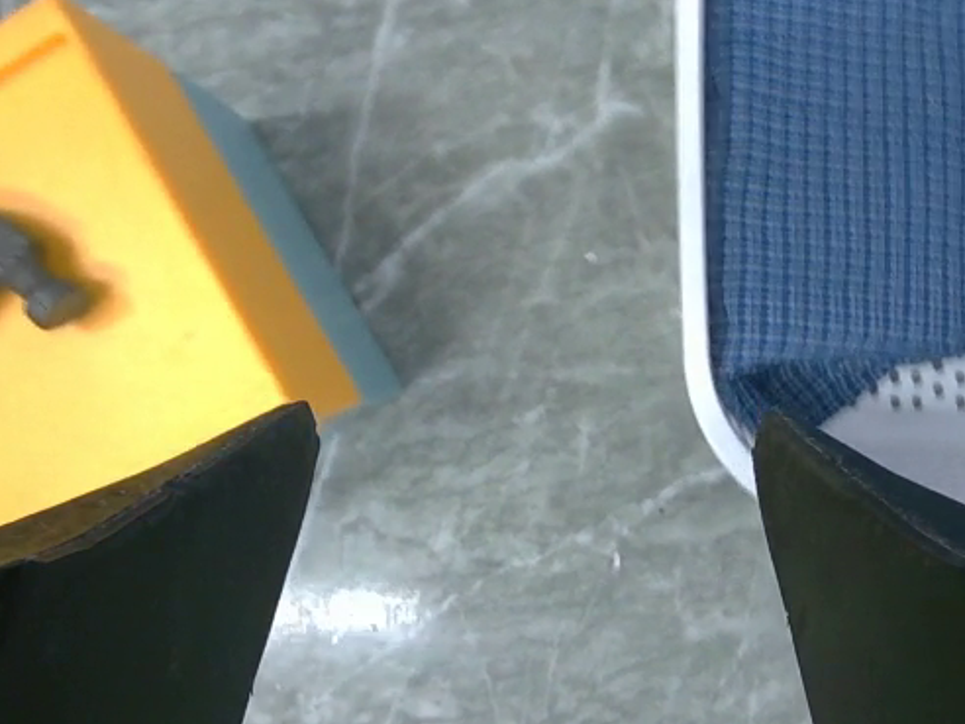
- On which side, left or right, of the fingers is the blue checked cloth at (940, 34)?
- Easy: right.
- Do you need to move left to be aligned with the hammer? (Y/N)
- Y
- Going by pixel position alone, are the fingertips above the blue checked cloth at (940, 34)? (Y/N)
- N.
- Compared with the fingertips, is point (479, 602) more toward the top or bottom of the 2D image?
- Point (479, 602) is nearer the bottom of the 2D image than the fingertips.
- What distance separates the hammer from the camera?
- Approximately 9.3 in.
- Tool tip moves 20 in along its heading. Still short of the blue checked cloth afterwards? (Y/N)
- N
